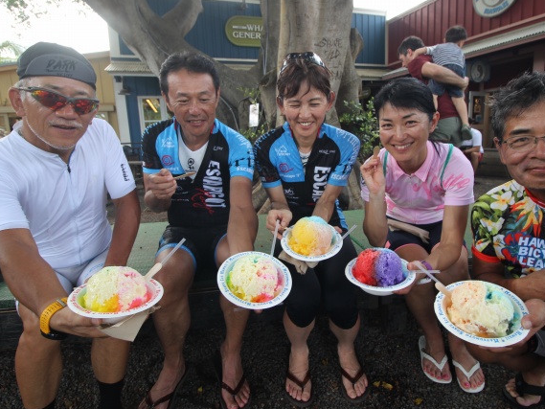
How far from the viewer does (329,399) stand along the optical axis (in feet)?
7.12

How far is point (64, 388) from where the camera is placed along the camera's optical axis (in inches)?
95.4

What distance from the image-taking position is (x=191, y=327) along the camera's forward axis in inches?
106

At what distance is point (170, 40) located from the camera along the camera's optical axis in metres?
7.63

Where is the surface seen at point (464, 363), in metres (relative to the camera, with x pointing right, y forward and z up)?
(1.29, 2.23, -1.07)

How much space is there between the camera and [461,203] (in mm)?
2111

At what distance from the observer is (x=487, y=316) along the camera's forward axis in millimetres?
1444

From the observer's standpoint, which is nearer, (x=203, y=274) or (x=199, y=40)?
(x=203, y=274)

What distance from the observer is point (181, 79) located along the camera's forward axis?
7.61ft

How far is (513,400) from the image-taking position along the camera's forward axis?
2038 mm

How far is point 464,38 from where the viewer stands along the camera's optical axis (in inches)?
182

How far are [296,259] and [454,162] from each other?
125 centimetres

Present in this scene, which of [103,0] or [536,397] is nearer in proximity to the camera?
[536,397]

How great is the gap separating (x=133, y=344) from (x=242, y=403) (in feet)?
3.54

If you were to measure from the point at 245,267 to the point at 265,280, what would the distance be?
0.13 m

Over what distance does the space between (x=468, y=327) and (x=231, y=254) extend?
140cm

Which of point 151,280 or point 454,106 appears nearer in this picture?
point 151,280

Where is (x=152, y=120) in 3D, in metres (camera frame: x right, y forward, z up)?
(-4.42, 12.70, 3.14)

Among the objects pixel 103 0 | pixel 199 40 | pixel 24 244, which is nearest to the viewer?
pixel 24 244

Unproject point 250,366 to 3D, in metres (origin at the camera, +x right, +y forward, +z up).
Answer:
(-0.16, 2.52, -1.19)

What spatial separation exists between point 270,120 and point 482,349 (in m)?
4.20

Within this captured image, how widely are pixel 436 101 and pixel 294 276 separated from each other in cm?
344

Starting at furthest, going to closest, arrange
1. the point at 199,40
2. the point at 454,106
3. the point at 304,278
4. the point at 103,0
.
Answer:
1. the point at 199,40
2. the point at 103,0
3. the point at 454,106
4. the point at 304,278
